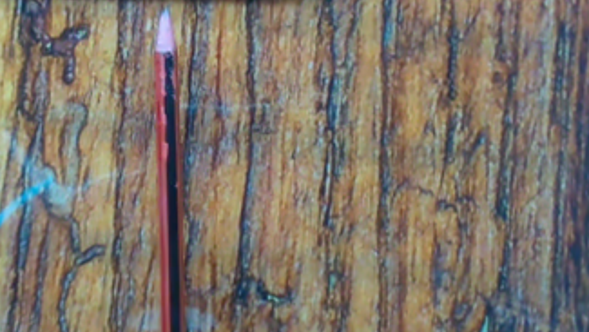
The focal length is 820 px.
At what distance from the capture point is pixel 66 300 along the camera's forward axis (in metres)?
0.261

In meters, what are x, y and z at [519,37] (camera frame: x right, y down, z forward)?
(0.073, -0.042, 0.279)

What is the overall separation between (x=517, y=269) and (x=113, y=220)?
0.134m

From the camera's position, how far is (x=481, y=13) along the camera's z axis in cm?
27.7

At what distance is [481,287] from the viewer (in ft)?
0.923

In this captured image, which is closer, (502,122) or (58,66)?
(58,66)

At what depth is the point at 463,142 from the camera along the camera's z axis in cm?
27.8

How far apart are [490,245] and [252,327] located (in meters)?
0.082

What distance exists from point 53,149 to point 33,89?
0.020 m

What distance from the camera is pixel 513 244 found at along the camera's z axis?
0.282 m

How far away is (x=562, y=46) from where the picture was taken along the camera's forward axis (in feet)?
0.923

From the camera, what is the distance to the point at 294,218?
0.271 metres

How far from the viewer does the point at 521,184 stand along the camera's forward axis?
0.924 feet

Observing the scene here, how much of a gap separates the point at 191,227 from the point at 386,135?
2.79 inches

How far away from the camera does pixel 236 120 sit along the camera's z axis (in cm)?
26.6

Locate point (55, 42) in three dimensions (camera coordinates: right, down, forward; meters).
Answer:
(-0.077, -0.040, 0.256)

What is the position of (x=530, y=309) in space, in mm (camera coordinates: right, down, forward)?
(76, 47, 284)

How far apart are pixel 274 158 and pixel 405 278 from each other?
0.191 feet

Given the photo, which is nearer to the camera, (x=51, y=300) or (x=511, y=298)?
(x=51, y=300)

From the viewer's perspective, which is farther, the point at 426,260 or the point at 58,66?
the point at 426,260
